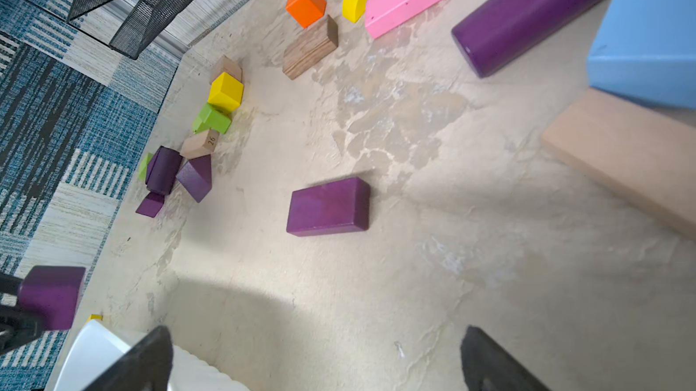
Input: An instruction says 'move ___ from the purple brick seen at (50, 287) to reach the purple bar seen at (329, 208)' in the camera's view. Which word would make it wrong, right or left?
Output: Left.
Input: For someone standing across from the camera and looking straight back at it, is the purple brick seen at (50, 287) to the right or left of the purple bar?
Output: Right.
